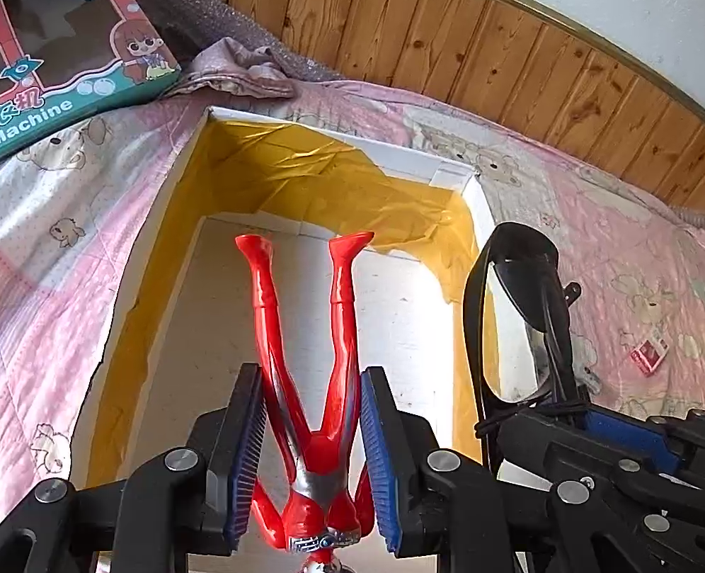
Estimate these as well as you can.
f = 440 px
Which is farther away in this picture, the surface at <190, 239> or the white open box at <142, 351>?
the surface at <190, 239>
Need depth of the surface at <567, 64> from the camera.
551 millimetres
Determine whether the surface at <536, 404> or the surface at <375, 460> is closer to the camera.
the surface at <375, 460>
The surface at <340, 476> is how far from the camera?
116 millimetres
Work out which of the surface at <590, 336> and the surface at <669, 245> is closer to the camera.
the surface at <590, 336>
